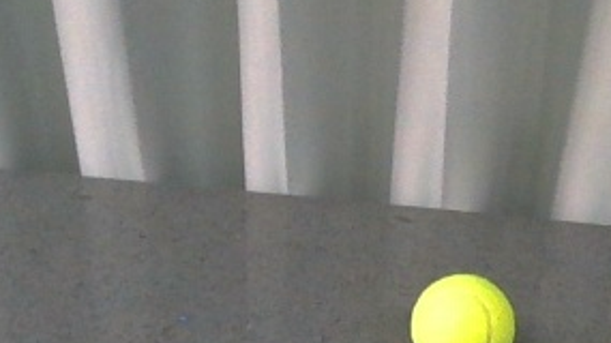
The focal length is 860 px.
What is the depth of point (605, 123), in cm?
70.2
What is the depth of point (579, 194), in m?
0.739
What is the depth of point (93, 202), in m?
0.742
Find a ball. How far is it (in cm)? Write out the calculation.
Position in the image: (462, 311)
Edge pixels: (412, 326), (513, 326)
Size in the image = 513 − 412 = 101 px
Physical size ≈ 6.3 cm
Depth = focal length × physical size / size in the image = 860 × 6.3 / 101 = 53.6 cm
